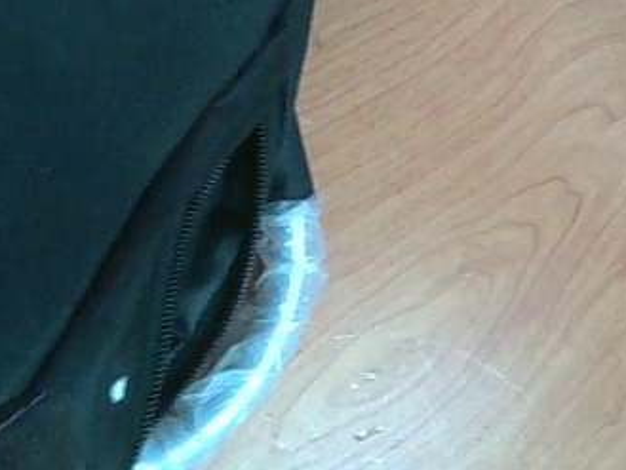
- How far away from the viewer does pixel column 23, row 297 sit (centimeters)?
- ~16.9 centimeters
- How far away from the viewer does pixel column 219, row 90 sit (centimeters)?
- ~19.0 centimeters
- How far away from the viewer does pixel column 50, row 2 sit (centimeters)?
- ~17.8 centimeters
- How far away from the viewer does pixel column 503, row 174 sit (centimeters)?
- ~29.1 centimeters
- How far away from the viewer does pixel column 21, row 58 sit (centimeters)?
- ~17.4 centimeters
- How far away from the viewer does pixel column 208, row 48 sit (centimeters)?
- ~19.0 centimeters
